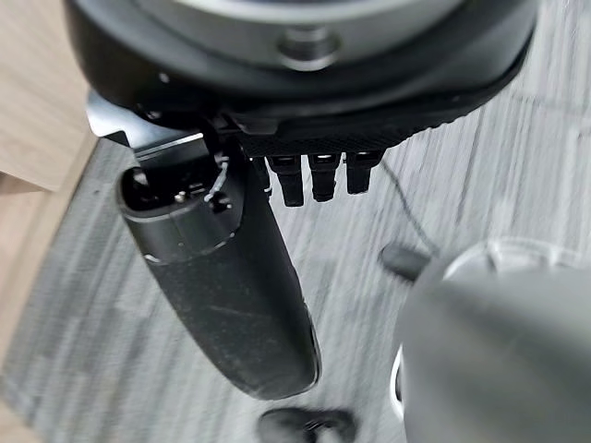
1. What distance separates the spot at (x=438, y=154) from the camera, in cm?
Approximately 64.1 cm
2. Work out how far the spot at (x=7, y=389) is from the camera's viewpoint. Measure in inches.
Approximately 22.9 in
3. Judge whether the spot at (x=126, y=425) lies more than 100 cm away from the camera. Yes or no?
No
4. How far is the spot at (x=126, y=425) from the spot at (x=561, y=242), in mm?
Approximately 980 mm
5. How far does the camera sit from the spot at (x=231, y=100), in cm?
Approximately 4.8 cm
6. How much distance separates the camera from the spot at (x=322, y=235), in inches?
Approximately 24.6 in
